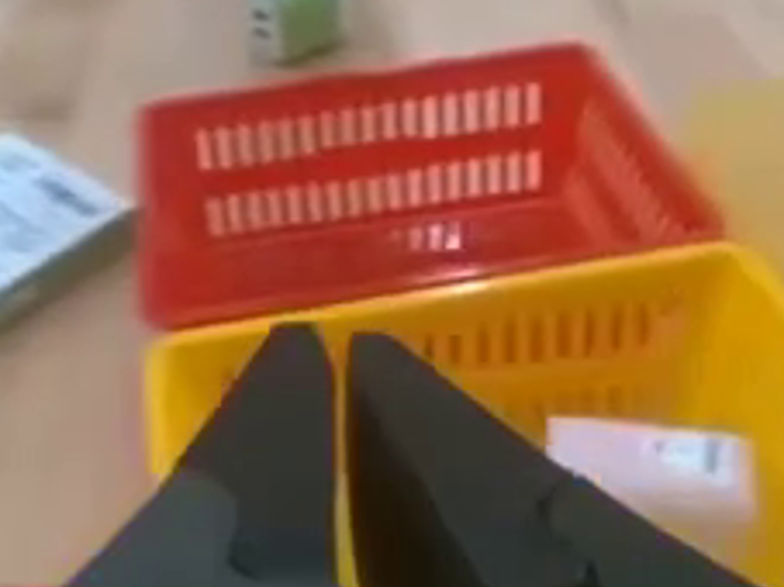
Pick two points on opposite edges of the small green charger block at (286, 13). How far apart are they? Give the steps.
Physical size ≈ 4.2 cm
Endpoints: (250, 13), (343, 13)
Apparent size = 343 - 250 = 93 px
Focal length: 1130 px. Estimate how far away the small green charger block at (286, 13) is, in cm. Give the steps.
Distance = focal length · physical size / apparent size = 1130 · 4.2 / 93 = 51.0 cm
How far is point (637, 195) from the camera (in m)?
0.34
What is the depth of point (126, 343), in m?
0.37
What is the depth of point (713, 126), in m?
0.33
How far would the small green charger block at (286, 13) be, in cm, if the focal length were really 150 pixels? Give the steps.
Distance = focal length · physical size / apparent size = 150 · 4.2 / 93 = 6.8 cm
